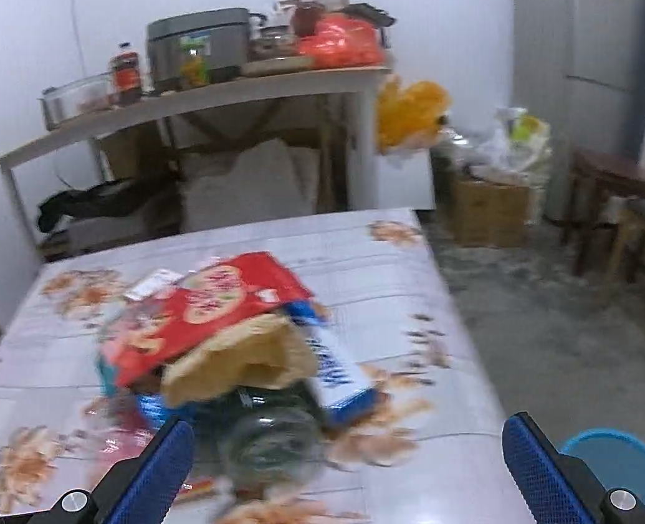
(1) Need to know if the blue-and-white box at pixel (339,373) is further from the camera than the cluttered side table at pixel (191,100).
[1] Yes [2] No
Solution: 2
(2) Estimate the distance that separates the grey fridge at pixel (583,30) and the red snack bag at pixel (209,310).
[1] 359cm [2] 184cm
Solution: 2
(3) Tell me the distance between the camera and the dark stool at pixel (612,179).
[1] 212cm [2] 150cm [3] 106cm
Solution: 3
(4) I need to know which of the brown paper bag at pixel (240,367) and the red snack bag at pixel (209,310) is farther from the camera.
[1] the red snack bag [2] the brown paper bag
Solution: 1
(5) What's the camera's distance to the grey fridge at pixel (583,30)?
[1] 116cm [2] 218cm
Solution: 1
